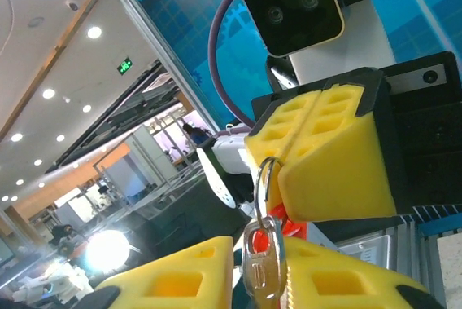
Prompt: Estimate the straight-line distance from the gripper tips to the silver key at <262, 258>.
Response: approx. 0.4 in

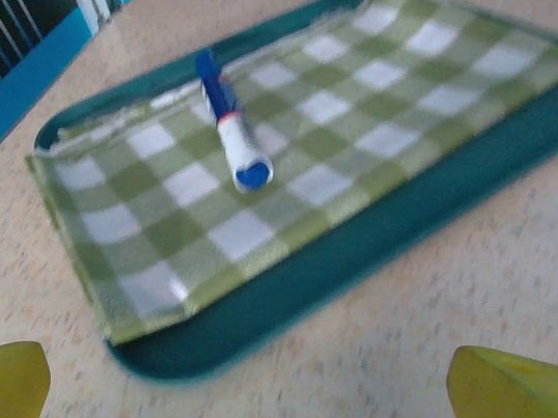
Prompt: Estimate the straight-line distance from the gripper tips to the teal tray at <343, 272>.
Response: approx. 3.9 in

